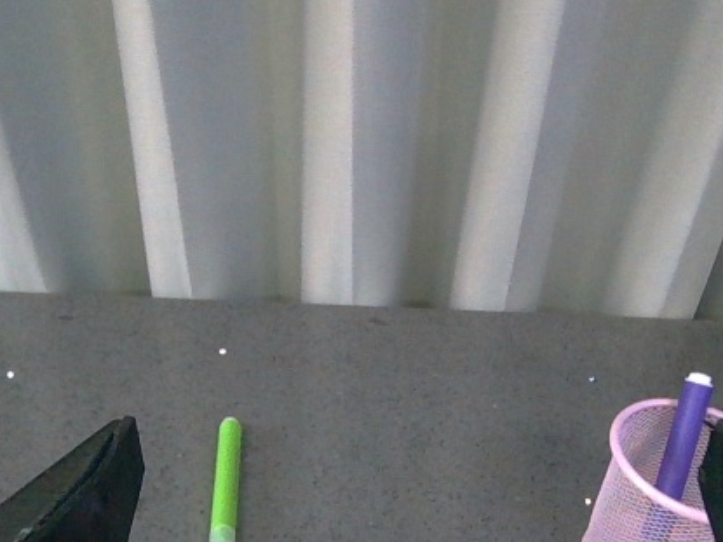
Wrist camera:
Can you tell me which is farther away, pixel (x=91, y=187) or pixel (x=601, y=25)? pixel (x=91, y=187)
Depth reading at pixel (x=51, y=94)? about 0.59 m
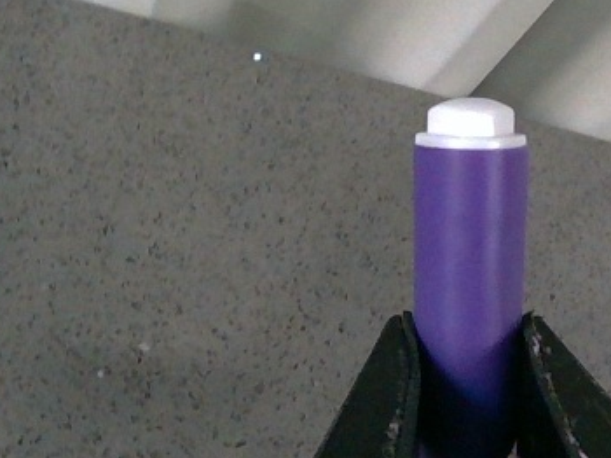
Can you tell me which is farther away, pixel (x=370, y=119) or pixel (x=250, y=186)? pixel (x=370, y=119)
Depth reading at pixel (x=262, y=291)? about 0.29 m
